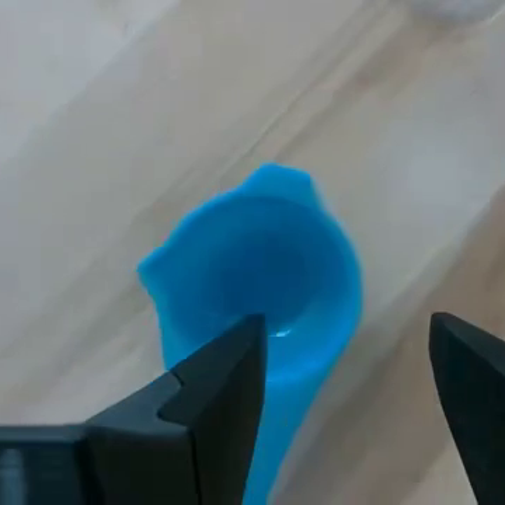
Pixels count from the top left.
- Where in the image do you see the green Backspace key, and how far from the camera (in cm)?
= Not in frame
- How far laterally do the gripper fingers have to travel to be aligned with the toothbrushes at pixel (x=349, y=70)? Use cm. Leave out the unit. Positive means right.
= Can't see any toothbrushes
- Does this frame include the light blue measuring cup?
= Yes
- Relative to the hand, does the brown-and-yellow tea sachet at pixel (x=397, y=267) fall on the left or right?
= No brown-and-yellow tea sachet visible
